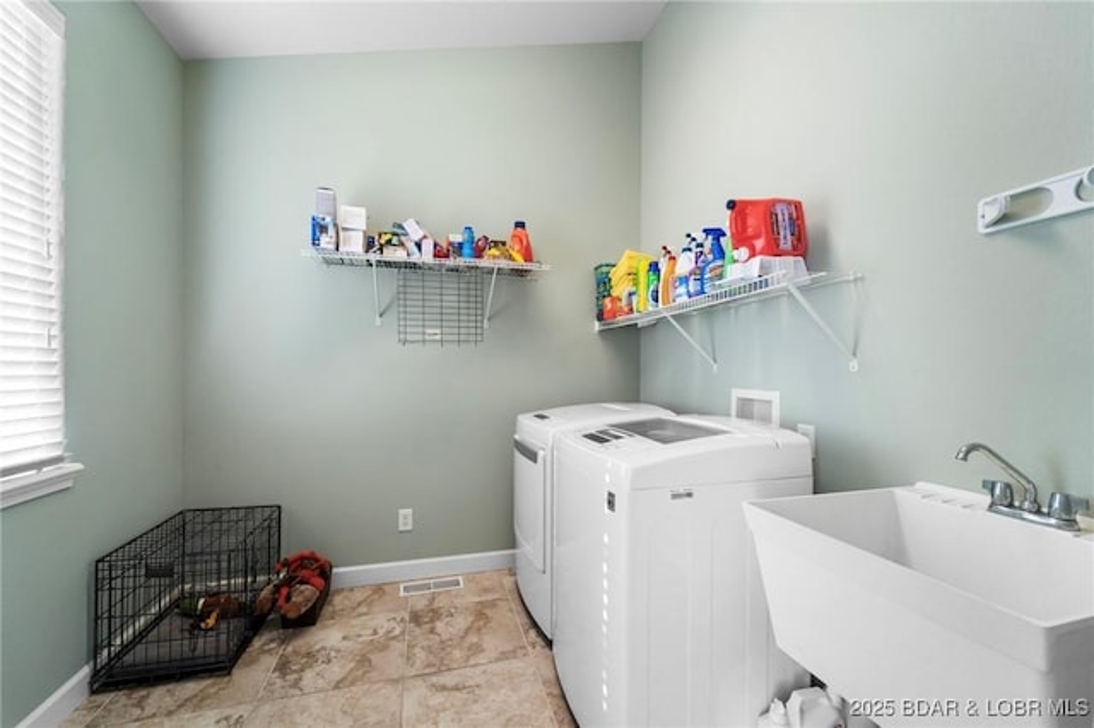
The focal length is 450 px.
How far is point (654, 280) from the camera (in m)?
1.916
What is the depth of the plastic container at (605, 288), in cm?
242.0
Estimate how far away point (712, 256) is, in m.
1.479
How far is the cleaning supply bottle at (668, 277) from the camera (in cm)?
177.4
